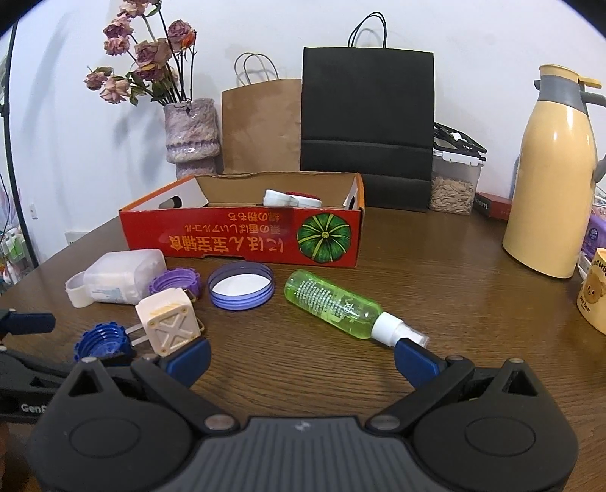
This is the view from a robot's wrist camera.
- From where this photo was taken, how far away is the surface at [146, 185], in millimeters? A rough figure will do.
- 757 millimetres
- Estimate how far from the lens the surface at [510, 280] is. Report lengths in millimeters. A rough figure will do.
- 289 millimetres
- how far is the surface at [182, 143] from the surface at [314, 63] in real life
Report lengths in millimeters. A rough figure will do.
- 329 millimetres
